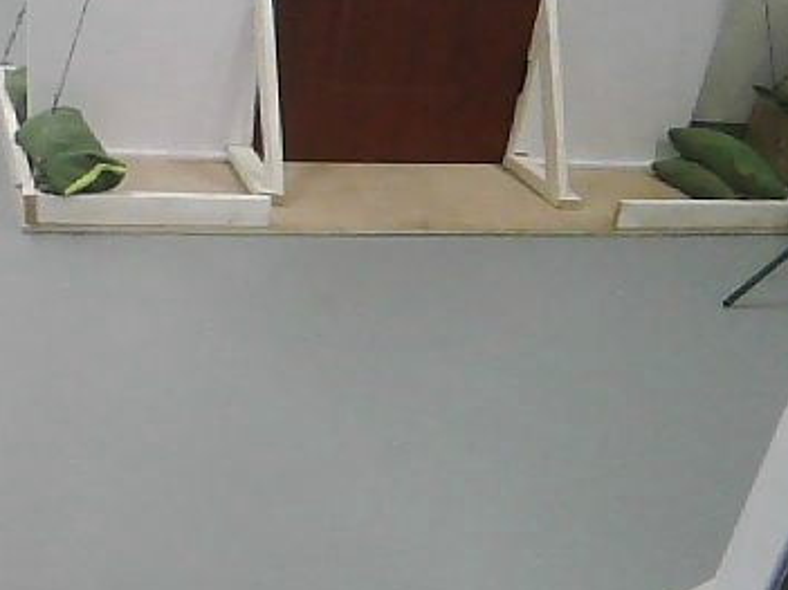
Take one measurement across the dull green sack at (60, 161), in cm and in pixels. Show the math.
Real size ≈ 20.5 cm
Edge pixels: (35, 183), (93, 133)
Size in pixels = √((93 − 35)² + (183 − 133)²) = 77 px
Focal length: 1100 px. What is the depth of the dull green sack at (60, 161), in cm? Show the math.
Distance from the camera = focal length × real size / size in pixels = 1100 × 20.5 / 77 = 292.9 cm
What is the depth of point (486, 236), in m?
3.087
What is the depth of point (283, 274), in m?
2.716
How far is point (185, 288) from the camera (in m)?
2.593
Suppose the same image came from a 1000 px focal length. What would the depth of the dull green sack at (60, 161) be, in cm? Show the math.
Distance from the camera = focal length × real size / size in pixels = 1000 × 20.5 / 77 = 266.2 cm
